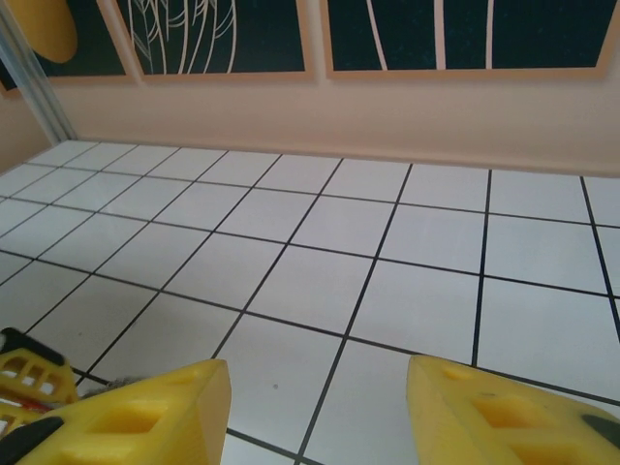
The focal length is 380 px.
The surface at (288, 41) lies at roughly 53cm from the camera.
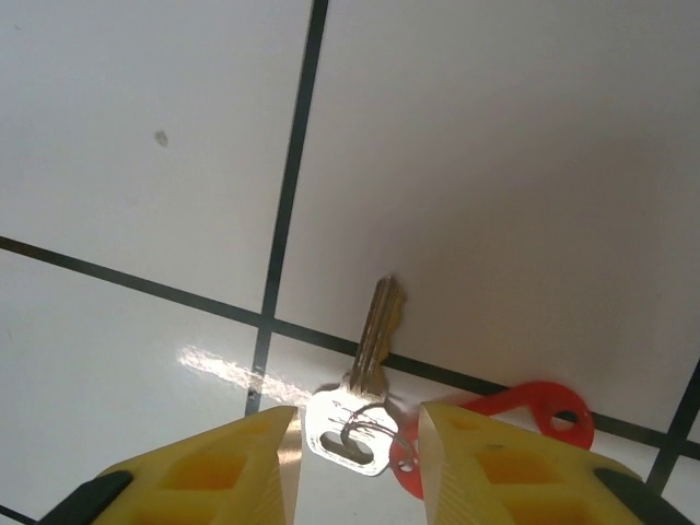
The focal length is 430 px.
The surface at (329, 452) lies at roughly 12cm from the camera.
